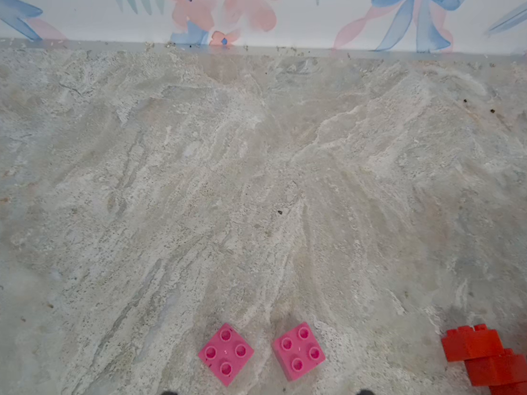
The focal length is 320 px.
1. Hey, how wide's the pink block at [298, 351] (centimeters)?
Around 3.4 cm across.
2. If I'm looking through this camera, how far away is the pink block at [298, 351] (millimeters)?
It's roughly 253 mm from the lens.
